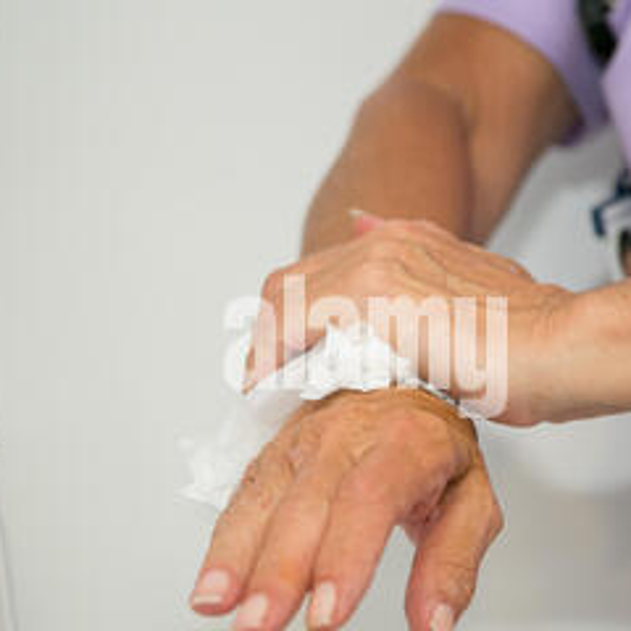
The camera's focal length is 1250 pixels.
the paper towel at 285,398 distance from lens - 0.559 meters
the point at 269,35 or the point at 571,332 in front - The point at 571,332
distance from camera to the point at 11,59 - 0.761 meters
the point at 122,214 camera depth - 0.772 meters
true distance the paper towel at 285,398 to the point at 571,332 - 0.133 meters
